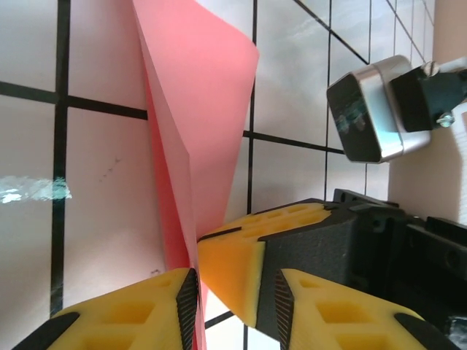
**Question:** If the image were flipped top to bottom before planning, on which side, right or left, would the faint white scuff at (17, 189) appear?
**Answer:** left

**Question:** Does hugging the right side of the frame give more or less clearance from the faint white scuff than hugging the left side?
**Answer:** more

